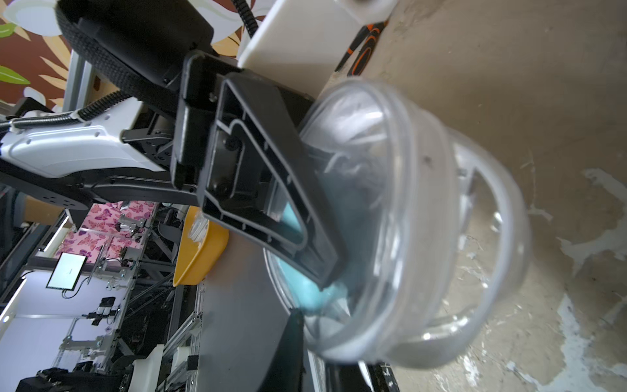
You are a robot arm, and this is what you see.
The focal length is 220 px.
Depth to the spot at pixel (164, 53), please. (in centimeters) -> Approximately 13.5 cm.
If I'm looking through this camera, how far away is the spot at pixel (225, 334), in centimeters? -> About 51.1 cm from the camera.
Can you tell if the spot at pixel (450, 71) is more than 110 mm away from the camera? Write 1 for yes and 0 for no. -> 1
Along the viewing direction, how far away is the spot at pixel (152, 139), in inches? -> Its depth is about 7.5 in.
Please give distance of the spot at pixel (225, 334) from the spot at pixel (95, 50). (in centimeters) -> Around 53.9 cm.
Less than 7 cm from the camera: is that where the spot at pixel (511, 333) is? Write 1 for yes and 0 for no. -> 0
